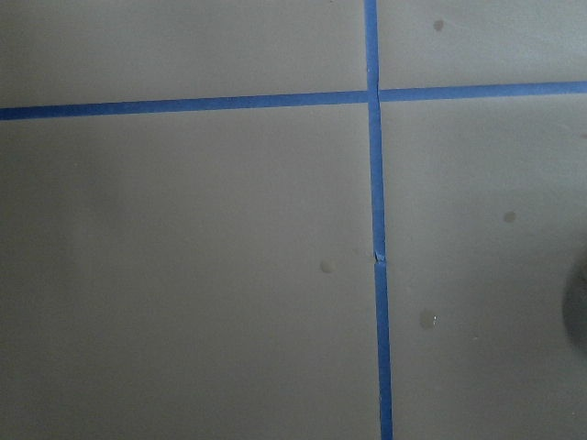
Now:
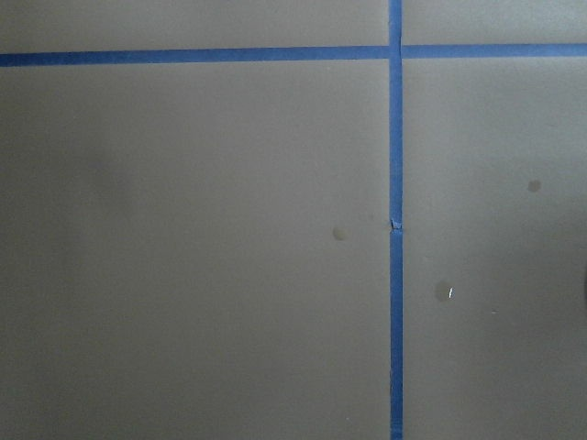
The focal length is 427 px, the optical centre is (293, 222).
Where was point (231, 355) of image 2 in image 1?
[227, 385]
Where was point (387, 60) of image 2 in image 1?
[366, 104]
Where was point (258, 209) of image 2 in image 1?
[249, 246]
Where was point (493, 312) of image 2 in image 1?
[476, 338]
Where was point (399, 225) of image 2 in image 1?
[383, 257]
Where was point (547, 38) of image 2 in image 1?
[515, 79]
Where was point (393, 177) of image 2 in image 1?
[376, 212]
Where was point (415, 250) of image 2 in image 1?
[398, 281]
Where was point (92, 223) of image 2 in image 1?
[93, 263]
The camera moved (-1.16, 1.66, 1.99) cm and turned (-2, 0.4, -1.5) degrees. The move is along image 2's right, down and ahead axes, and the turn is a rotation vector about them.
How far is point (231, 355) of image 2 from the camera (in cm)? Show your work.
Same point in image 1: (227, 385)
Lens distortion: small
With the camera's turn undone = (227, 385) rotated by (2, -0.4, 1.5) degrees = (221, 367)
Parallax in y = 367 - 355 = 12 px
Pixels from centre = 367 - 222 = 145 px
Depth = (focal length · move down - pixels from centre · move ahead) / parallax = (427 · 1.66 - 145 · 1.99) / 12 = (708.82 - 288.55) / 12 = 420.27 / 12 = 35.0 cm
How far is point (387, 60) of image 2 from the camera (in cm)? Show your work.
Same point in image 1: (366, 104)
Lens distortion: small
With the camera's turn undone = (366, 104) rotated by (2, -0.4, 1.5) degrees = (367, 90)
Parallax in y = 90 - 60 = 30 px
Pixels from centre = 90 - 222 = -132 px
Depth = (focal length · move down - pixels from centre · move ahead) / parallax = (427 · 1.66 - (-132) · 1.99) / 30 = (708.82 - (-262.68)) / 30 = 971.5 / 30 = 32.4 cm
